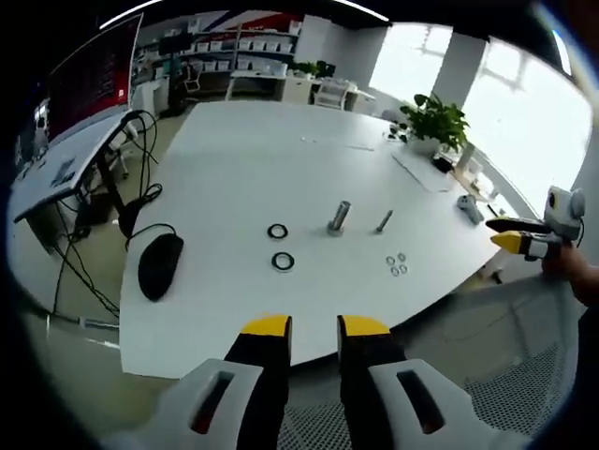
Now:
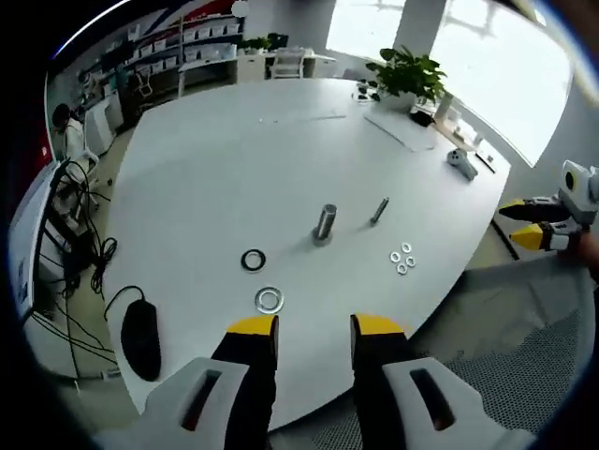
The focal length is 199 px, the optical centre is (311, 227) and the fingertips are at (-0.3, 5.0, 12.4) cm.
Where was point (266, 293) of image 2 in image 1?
[282, 256]
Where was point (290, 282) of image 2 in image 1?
[303, 255]
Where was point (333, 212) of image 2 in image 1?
[347, 206]
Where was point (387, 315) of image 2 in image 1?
[375, 316]
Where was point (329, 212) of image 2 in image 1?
[345, 205]
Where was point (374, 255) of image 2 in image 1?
[374, 255]
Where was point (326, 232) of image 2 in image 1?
[339, 225]
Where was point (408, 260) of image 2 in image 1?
[402, 266]
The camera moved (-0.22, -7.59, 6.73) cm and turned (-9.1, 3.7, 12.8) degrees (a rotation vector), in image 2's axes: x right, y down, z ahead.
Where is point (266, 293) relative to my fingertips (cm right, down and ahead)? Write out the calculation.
Match in image 1: (282, 256)
Lens distortion: small
With the camera's turn undone = (282, 256) rotated by (9.1, -3.7, -12.8) degrees = (273, 232)
Shift in y = 232 - 293 = -61 px
Pixels from centre = 232 - 227 = 5 px
Depth = (focal length * move down - pixels from centre * move ahead) / shift = (199 * (-7.59) - 5 * 6.73) / (-61) = (-1510.41 - 33.65) / (-61) = -1544.06 / (-61) = 25.3 cm
Right of the camera ~ -6.0 cm
Down from the camera ~ 8.8 cm
Offset = (right, down, depth) - fingertips = (-6.0, 8.8, 25.3) - (-0.3, 5.0, 12.4) = (-5.7, 3.8, 12.9) cm
Between the fingers? no
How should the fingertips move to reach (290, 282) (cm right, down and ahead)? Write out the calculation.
Match in image 1: (303, 255)
Lens distortion: small
With the camera's turn undone = (303, 255) rotated by (9.1, -3.7, -12.8) degrees = (293, 226)
Shift in y = 226 - 282 = -56 px
Pixels from centre = 226 - 227 = -1 px
Depth = (focal length * move down - pixels from centre * move ahead) / shift = (199 * (-7.59) - (-1) * 6.73) / (-56) = (-1510.41 - (-6.73)) / (-56) = -1503.68 / (-56) = 26.9 cm
Right of the camera ~ -2.9 cm
Down from the camera ~ 7.6 cm
Offset = (right, down, depth) - fingertips = (-2.9, 7.6, 26.9) - (-0.3, 5.0, 12.4) = (-2.6, 2.6, 14.5) cm
Between the fingers? no
